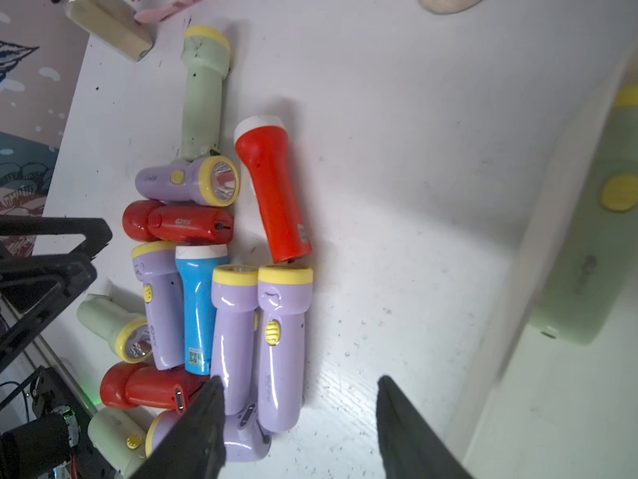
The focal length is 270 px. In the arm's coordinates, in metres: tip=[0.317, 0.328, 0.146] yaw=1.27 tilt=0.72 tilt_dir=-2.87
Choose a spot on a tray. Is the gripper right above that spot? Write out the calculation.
Tray: pixel (598, 407)
Going straight down, the gripper lands at: (374, 324)
Gap right in the picture ≈ 0.126 m
Gap up in the picture ≈ -0.033 m
Picture right, in the arm's axes = (cos(yaw), sin(yaw)) = (cos(1.27), sin(1.27)) = (0.296, 0.955)
Picture up, in the arm's axes = (-sin(yaw), cos(yaw)) = (-0.955, 0.296)
Move = gap right * picture right + gap up * picture up = 0.126 * (0.296, 0.955) + (-0.033) * (-0.955, 0.296) = (0.069, 0.111) m
Target = tip + move = (0.317, 0.328) + (0.069, 0.111) = (0.386, 0.439) m
Distance to move = sqrt(0.069^2 + 0.111^2) = 0.131 m
Lined up (within 0.02 m)? 0.131 >= 0.02, so no
